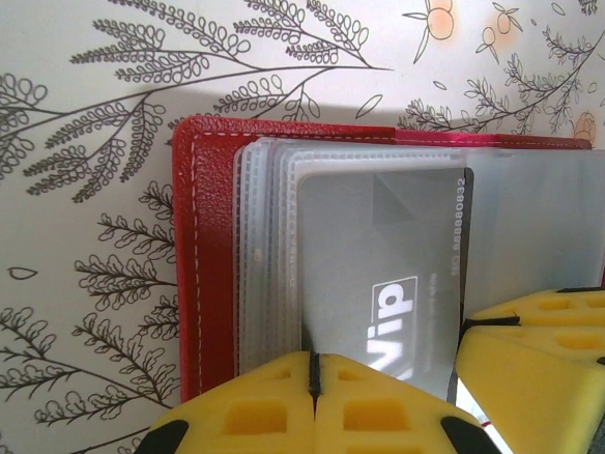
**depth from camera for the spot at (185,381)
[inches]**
3.5 in.

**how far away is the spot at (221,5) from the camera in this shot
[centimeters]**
8.7 cm.

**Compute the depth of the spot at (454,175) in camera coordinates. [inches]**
4.2 in.

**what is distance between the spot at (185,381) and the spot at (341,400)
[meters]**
0.039 m.

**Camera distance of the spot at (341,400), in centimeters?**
6.9 cm.

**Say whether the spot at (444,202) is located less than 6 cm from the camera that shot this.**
No.

